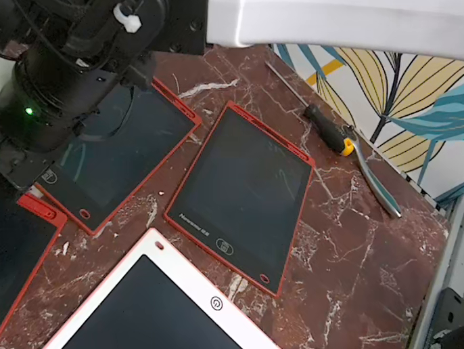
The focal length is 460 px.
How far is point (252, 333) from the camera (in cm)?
43.7
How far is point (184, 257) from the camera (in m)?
0.455
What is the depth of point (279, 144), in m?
0.619
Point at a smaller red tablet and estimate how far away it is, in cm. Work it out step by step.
Location: (239, 198)
Opposite edges: (194, 160), (296, 227)
Apparent size = sqrt((296 - 194)^2 + (227 - 160)^2) = 122 px
Real size ≈ 14.3 cm
Depth = focal length * real size / apparent size = 460 * 14.3 / 122 = 53.9 cm
